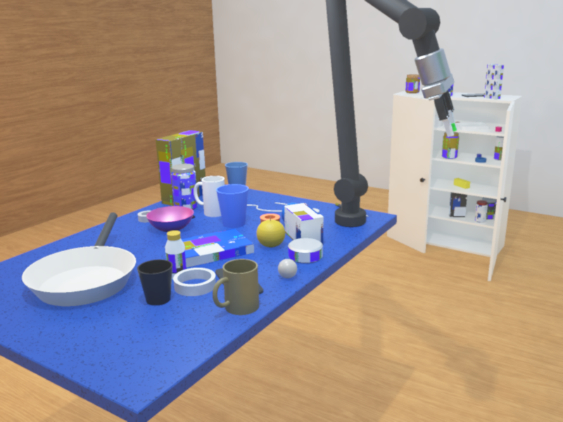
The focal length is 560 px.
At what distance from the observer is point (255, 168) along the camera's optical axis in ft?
17.062

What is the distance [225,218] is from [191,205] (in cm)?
19.4

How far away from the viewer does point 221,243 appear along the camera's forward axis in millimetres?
1407

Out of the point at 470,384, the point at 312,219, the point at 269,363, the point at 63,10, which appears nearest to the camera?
the point at 312,219

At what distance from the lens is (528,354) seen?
2.292 meters

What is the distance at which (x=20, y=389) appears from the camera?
2.140 m

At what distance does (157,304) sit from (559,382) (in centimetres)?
168.5

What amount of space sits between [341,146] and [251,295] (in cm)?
58.1

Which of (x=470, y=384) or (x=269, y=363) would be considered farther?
(x=269, y=363)

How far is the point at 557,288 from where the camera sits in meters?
2.827

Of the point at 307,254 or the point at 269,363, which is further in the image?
the point at 269,363

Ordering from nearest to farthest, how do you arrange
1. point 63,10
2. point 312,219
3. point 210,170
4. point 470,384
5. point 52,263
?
point 52,263, point 312,219, point 470,384, point 63,10, point 210,170

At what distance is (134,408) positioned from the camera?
0.853 m

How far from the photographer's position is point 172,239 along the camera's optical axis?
1.249 m

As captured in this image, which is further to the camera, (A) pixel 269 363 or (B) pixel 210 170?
(B) pixel 210 170

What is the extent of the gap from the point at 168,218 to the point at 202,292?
1.569ft

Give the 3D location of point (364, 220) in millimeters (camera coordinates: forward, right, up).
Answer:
(1572, 234, -27)

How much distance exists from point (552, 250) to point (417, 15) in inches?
98.76

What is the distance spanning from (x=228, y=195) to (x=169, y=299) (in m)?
0.433

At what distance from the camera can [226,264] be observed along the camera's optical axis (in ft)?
3.711

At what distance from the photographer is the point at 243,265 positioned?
1.152 m

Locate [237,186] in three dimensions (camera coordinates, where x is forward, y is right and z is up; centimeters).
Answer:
(161.3, -12.8, 7.2)

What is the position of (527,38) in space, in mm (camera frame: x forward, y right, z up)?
(3614, 1599, 1123)
